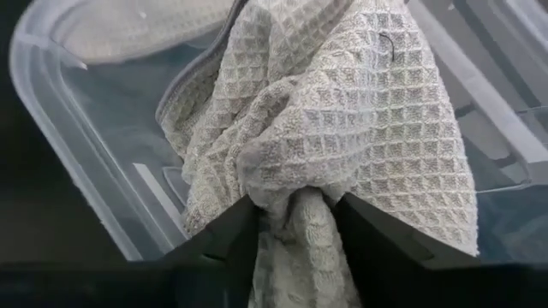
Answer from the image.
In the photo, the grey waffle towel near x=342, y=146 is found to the right of the gripper.
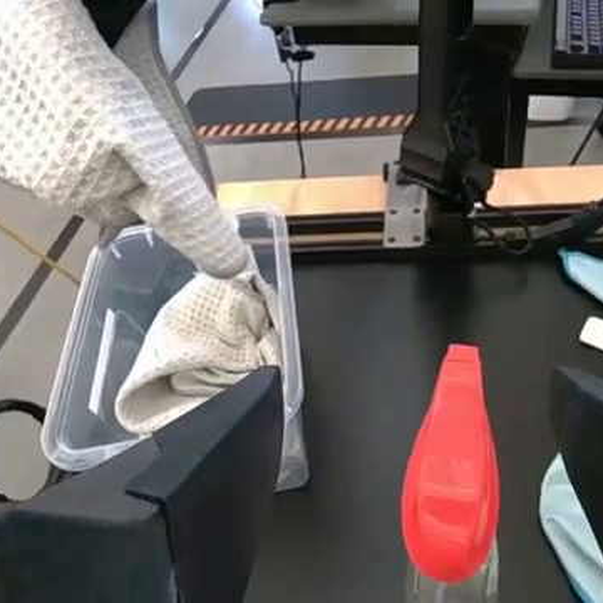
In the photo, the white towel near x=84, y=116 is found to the left of the gripper.
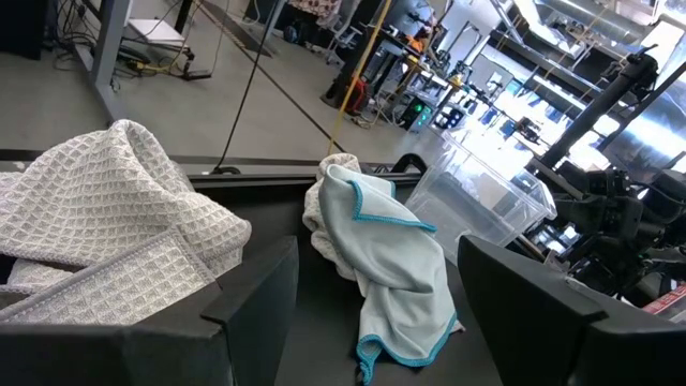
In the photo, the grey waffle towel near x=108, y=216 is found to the left of the gripper.
